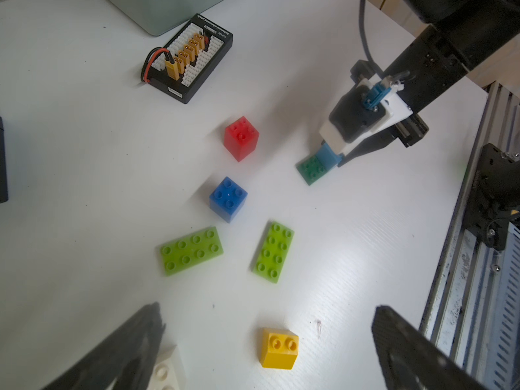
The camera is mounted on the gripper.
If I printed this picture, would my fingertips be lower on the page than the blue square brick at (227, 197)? yes
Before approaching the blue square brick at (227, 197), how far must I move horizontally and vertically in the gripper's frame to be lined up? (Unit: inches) 1.7in to the left; 1.1in down
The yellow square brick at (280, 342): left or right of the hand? right
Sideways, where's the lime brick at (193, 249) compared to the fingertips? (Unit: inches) 3.2in to the left
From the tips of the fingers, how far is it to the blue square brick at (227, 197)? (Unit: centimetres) 16.2cm
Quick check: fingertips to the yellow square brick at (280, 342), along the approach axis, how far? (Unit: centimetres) 6.7cm
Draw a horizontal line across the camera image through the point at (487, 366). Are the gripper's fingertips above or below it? above
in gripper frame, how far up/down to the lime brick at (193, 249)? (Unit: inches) 3.0in down
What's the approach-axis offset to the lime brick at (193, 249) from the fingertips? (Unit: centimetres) 12.8cm
